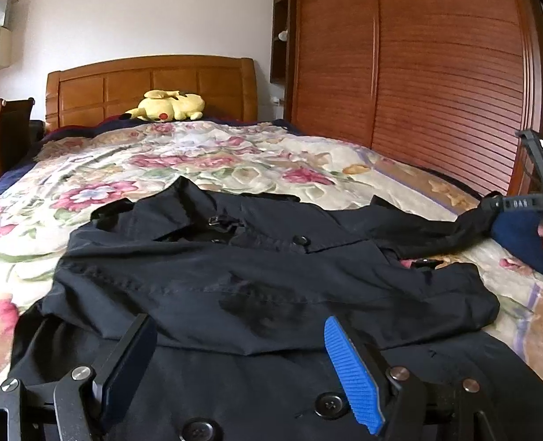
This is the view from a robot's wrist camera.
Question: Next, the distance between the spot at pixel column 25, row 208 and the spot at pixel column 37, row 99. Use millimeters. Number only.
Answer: 1365

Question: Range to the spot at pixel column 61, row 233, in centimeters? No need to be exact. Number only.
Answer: 34

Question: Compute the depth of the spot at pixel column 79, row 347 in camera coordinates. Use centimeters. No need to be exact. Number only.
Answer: 17

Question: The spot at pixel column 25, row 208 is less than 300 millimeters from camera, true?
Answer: no

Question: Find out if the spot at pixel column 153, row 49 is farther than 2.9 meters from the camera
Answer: no

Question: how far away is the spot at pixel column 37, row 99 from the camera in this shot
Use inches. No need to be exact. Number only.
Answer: 44

